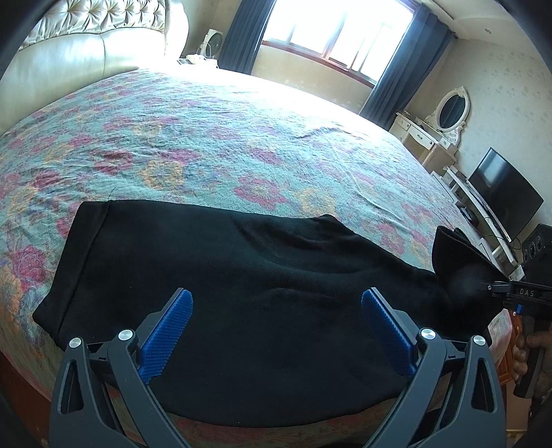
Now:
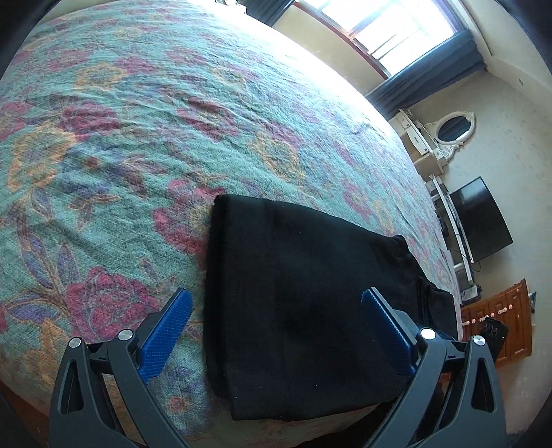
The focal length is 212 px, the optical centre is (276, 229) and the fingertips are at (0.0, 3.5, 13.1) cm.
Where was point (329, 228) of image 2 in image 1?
[161, 212]
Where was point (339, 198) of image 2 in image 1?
[225, 192]
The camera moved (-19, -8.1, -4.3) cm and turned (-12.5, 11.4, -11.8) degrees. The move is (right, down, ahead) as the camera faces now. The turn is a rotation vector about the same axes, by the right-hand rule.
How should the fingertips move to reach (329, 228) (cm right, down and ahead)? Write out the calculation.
In image 1: (161, 212)
Lens distortion: too large to triangulate
Estimated depth ≈ 19.5 cm
Right of the camera = (x - centre x) · depth / focal length = (329 - 276) · 19.5 / 212 = 4.9 cm
Down from the camera = (y - centre y) · depth / focal length = (228 - 229) · 19.5 / 212 = -0.1 cm
From the fingertips = (right, down, depth) - fingertips = (4.9, -0.1, 19.5) - (0.0, 3.5, 13.1) = (4.9, -3.6, 6.4) cm
Is that point where the fingertips would close? no
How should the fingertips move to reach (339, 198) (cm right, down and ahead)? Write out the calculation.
In image 1: (225, 192)
Lens distortion: small
Without the rotation = (225, 192) rotated by (12.5, -11.4, 11.8) degrees = (187, 121)
Disparity in x = 187 - 339 = -152 px
Pixels from centre = 187 - 276 = -89 px
Depth = (focal length · move right - pixels from centre · move ahead) / disparity = (212 · (-19) - (-89) · (-4.3)) / (-152) = (-4028 - 382.7) / (-152) = -4410.7 / (-152) = 29.0 cm
Right of the camera ≈ 8.9 cm
Down from the camera ≈ -4.5 cm
From the fingertips = (right, down, depth) - fingertips = (8.9, -4.5, 29.0) - (0.0, 3.5, 13.1) = (8.9, -8.0, 15.9) cm
Is that point where the fingertips would close? no
